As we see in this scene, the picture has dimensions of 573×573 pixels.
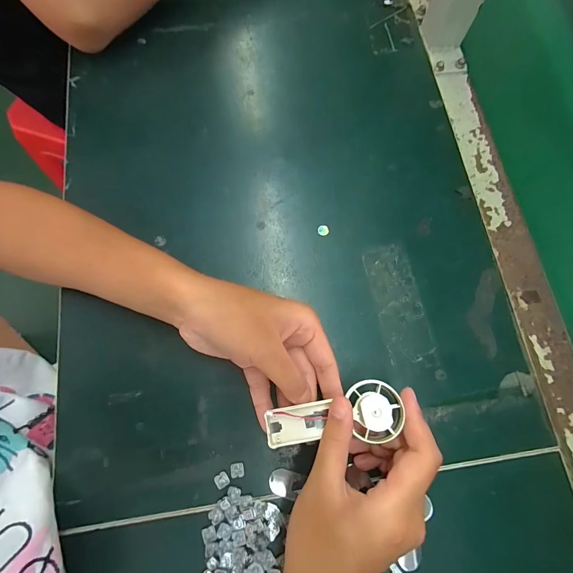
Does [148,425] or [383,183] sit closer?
[148,425]

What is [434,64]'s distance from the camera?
372 mm

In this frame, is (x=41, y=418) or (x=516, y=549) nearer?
(x=516, y=549)

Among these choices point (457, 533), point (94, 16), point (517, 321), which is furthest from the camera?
point (94, 16)

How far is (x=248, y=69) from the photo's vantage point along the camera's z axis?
0.364 meters

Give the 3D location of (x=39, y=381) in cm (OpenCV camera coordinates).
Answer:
(-27.4, 10.5, 35.7)

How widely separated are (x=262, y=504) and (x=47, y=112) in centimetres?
70.6

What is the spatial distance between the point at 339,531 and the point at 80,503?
0.201 metres

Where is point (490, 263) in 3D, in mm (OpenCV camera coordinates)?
(192, -21, 303)

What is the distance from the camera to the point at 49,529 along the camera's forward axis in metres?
0.221

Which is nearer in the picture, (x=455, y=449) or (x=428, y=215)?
(x=455, y=449)

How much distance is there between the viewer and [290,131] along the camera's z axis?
0.344 metres

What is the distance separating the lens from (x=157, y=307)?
230 mm

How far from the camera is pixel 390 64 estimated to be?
1.210 ft

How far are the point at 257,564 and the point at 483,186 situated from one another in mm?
389

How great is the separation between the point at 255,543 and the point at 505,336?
0.869ft

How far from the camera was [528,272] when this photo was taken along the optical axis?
0.301 meters

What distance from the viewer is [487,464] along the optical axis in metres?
0.257

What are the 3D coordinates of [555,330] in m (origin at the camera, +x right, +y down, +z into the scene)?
(0.240, 0.039, 0.287)

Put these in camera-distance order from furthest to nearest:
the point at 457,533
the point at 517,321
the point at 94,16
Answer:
the point at 94,16 → the point at 517,321 → the point at 457,533

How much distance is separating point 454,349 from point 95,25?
46.7 cm

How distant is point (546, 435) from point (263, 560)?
24.4cm

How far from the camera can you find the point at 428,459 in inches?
7.28
